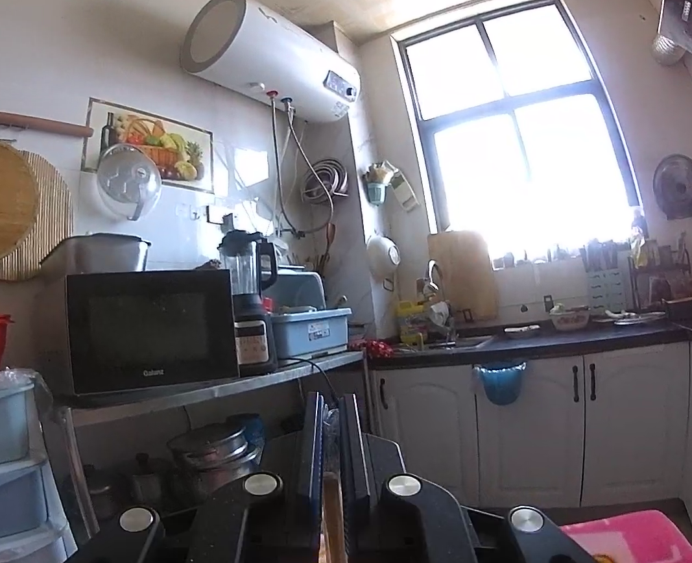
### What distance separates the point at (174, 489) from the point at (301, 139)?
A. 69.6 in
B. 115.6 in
A

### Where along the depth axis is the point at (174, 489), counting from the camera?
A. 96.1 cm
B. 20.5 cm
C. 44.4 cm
A

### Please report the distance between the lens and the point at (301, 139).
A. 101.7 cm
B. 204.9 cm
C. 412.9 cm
B

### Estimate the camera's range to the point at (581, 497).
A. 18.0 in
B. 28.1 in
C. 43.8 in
C

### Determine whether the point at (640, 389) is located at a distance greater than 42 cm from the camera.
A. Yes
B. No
A

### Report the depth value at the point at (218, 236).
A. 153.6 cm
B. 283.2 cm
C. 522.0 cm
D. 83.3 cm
A

